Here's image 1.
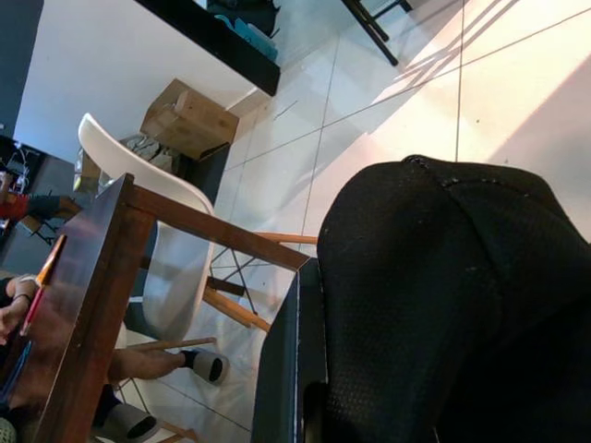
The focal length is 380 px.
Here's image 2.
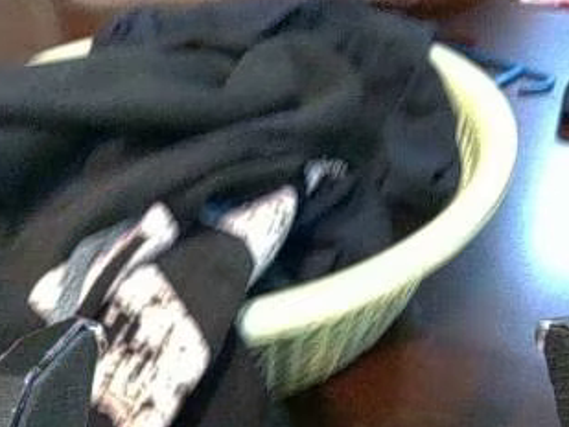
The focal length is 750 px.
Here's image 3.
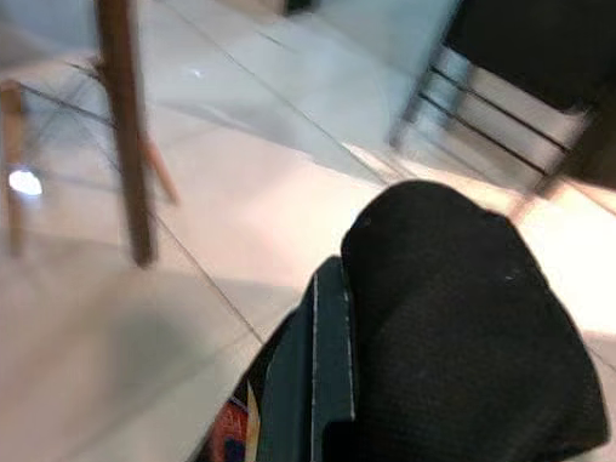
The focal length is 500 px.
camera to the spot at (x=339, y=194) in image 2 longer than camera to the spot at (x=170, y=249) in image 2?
Yes.
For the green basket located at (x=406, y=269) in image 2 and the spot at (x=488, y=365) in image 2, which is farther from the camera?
The spot at (x=488, y=365) in image 2.
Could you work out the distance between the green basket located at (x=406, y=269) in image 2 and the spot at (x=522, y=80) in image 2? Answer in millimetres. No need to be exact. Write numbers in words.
Three hundred forty-nine millimetres.
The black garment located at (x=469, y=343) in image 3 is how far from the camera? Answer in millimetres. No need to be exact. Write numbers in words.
Seventy-seven millimetres.
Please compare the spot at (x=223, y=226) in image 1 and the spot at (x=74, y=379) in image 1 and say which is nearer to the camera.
The spot at (x=74, y=379) in image 1.
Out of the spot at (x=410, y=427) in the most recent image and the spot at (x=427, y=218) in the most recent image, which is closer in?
The spot at (x=410, y=427) in the most recent image.
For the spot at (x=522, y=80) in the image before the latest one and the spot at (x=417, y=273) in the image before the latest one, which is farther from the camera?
The spot at (x=522, y=80) in the image before the latest one.
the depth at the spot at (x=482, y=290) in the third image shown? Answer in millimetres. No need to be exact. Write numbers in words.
Eighty-five millimetres.
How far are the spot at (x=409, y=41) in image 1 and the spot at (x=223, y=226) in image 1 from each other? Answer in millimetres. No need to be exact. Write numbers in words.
Nine hundred twenty-one millimetres.
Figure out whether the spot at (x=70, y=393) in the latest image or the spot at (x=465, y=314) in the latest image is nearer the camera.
The spot at (x=465, y=314) in the latest image.
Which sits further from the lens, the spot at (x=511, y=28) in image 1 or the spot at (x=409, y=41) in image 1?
The spot at (x=409, y=41) in image 1.
